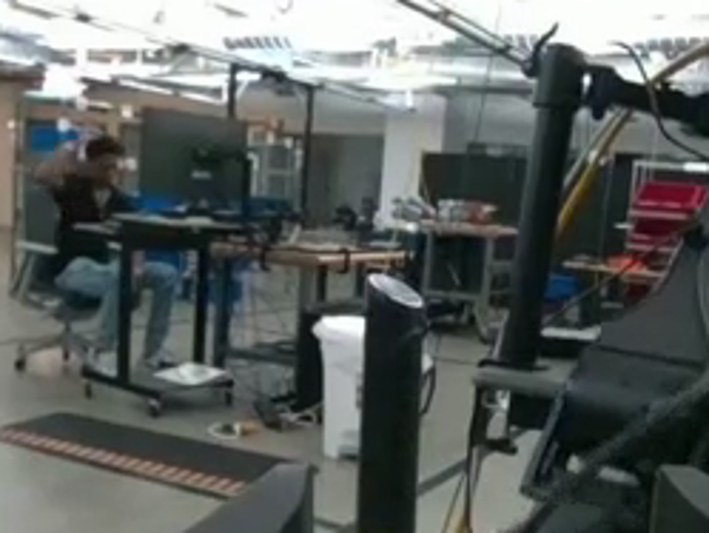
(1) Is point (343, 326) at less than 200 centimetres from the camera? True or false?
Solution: false
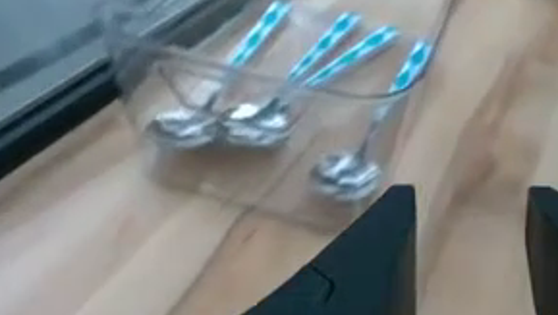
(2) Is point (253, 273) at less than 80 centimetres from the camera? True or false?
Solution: true
